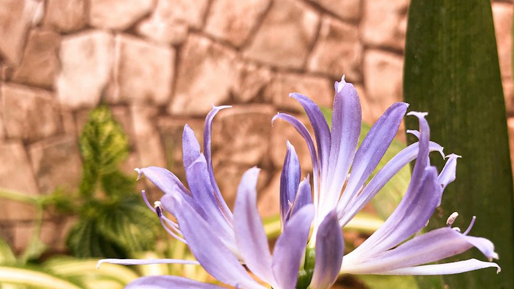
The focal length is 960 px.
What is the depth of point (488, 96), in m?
0.343
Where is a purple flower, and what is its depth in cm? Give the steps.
Location: (363, 184)
Edges: (298, 94), (438, 273)
Span in pixels = sqrt((438 - 298)**2 + (273 - 94)**2) = 227 px
True span ~ 6.1 cm
Depth = focal length * true span / span in pixels = 960 * 6.1 / 227 = 25.8 cm
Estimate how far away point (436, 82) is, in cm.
34.7
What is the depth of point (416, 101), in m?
0.350
